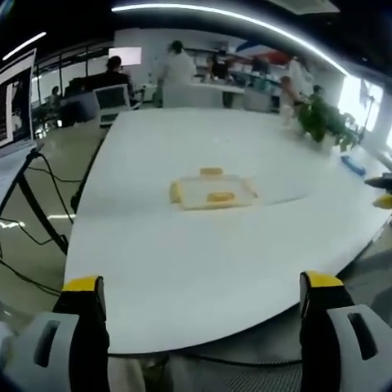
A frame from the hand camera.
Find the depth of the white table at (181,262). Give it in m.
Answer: 0.270
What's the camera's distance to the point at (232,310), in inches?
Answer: 8.3
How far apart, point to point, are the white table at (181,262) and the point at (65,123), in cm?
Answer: 452.9
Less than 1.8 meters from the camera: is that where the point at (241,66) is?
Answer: No.
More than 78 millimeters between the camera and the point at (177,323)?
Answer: Yes.
